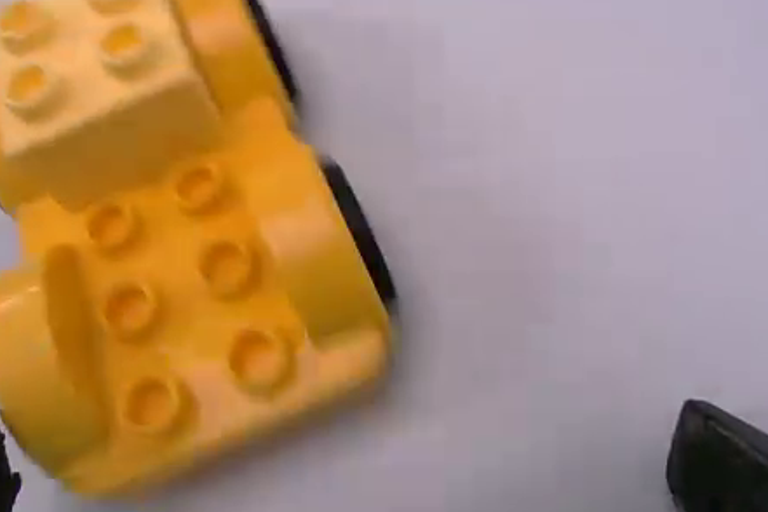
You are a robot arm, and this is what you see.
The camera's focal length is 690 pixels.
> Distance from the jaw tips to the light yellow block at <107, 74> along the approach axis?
Approx. 0.036 m.
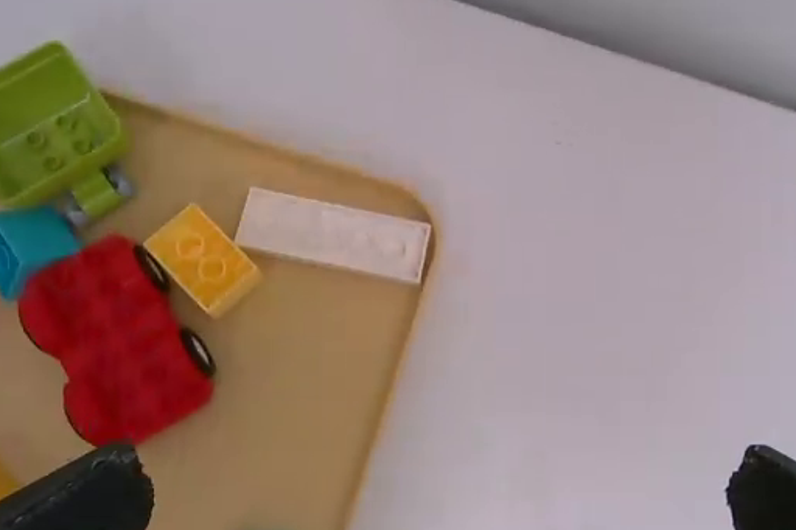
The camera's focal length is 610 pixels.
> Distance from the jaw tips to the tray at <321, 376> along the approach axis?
Approx. 0.178 m.
